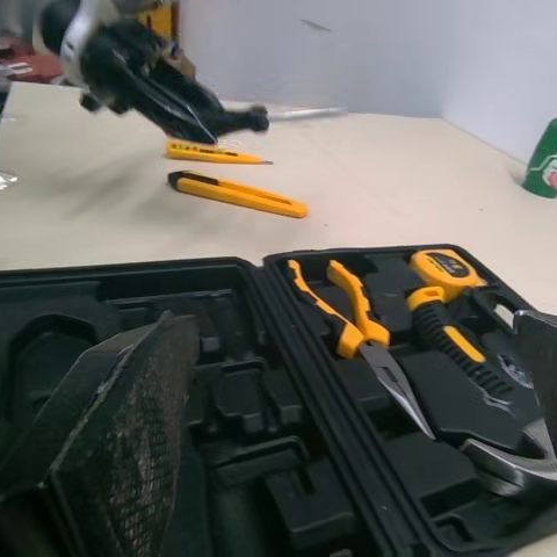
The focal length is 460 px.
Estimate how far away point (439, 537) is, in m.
0.179
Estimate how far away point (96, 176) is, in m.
0.453
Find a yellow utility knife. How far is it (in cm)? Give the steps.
Position in the image: (236, 194)
Edge pixels: (167, 178), (307, 210)
Span in pixels = sqrt((307 - 167)**2 + (210 - 178)**2) = 144 px
Real span ~ 14.5 cm
Depth = focal length * real span / span in pixels = 460 * 14.5 / 144 = 46.3 cm
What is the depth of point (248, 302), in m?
0.292
